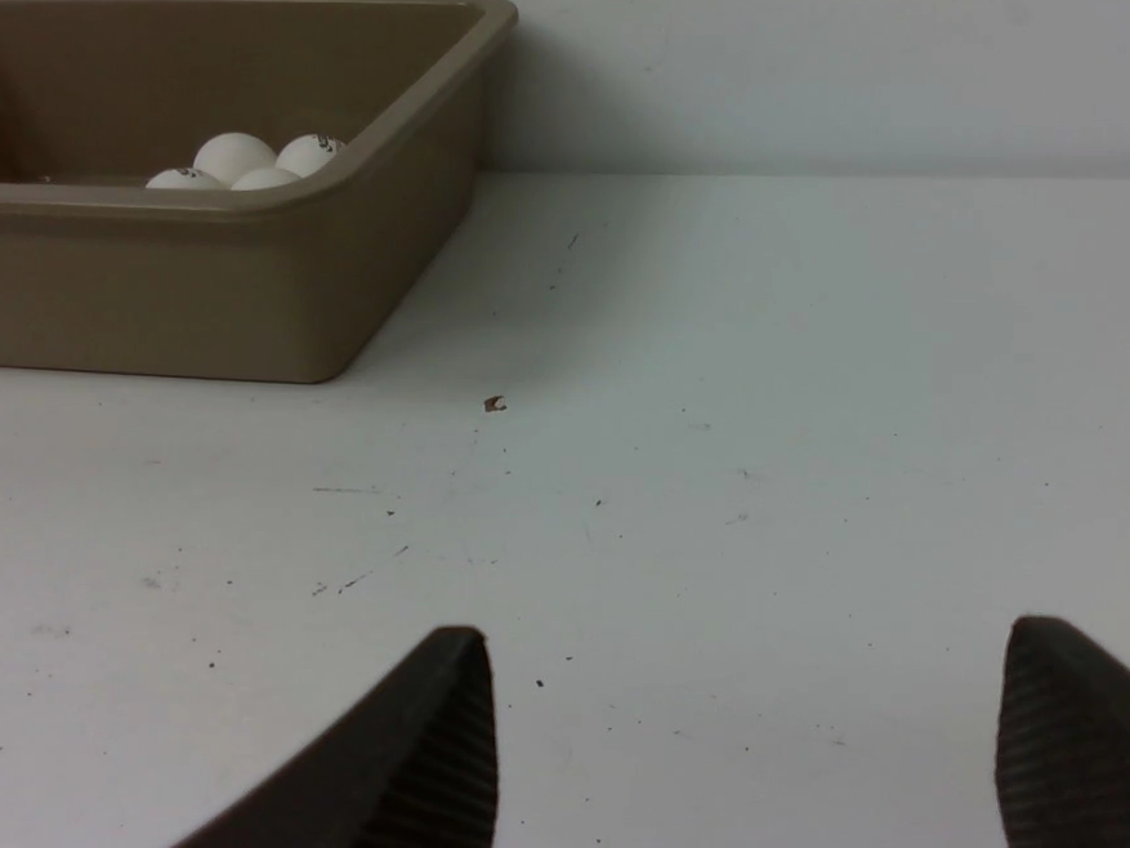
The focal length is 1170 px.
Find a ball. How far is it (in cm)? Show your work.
Position in the image: (235, 154)
Edges: (202, 170), (263, 141)
Span in the image = sqrt((263 - 202)**2 + (170 - 141)**2) = 68 px
Actual span ~ 3.1 cm
Distance from the camera = focal length * actual span / span in the image = 1170 * 3.1 / 68 = 53.3 cm
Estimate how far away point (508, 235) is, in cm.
55.0
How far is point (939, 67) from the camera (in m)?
0.56
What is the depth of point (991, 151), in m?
0.58
